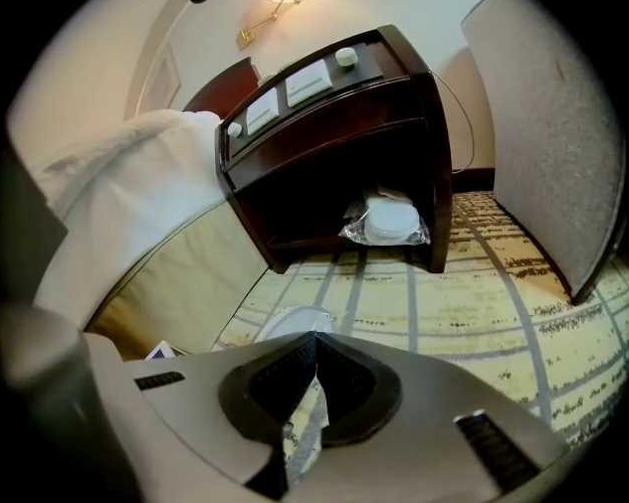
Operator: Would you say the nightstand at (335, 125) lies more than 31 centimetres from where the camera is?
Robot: No.
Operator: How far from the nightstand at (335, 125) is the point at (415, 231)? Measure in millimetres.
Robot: 213 millimetres.
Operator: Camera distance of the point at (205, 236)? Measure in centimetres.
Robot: 35.0 centimetres.
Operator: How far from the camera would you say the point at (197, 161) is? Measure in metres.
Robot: 0.322 metres.
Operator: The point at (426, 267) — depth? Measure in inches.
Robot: 12.0 inches.
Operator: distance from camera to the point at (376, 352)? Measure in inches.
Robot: 2.6 inches.
